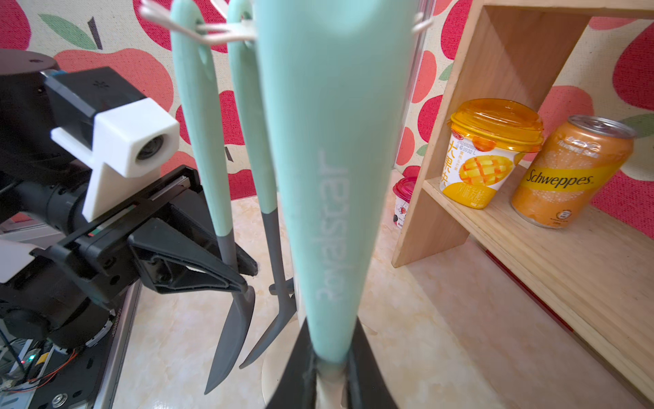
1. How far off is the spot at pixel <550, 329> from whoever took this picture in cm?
Approx. 41.0 cm
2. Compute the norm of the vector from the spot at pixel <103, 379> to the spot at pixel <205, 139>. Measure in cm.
Approx. 43.4 cm
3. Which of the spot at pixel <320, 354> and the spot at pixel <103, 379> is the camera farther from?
The spot at pixel <103, 379>
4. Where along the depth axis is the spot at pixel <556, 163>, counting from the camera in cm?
Approx. 25.4 cm
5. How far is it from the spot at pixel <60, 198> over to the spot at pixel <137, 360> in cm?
Approx. 30.9 cm
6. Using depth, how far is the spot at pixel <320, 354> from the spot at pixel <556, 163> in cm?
Approx. 32.6 cm
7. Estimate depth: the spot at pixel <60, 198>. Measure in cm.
Approx. 16.3 cm
